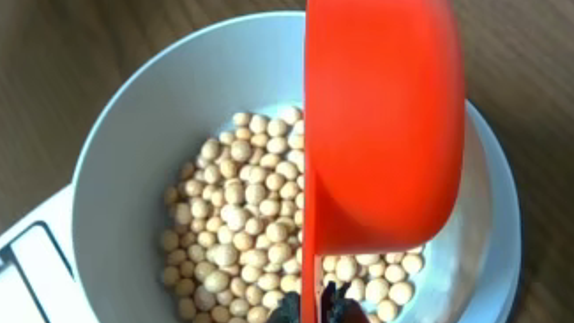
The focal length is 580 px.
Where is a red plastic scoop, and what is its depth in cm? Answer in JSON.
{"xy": [385, 96], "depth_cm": 9.7}
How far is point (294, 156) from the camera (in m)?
0.201
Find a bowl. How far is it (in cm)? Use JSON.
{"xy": [228, 71], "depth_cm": 19.8}
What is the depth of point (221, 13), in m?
0.294
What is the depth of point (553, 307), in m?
0.220
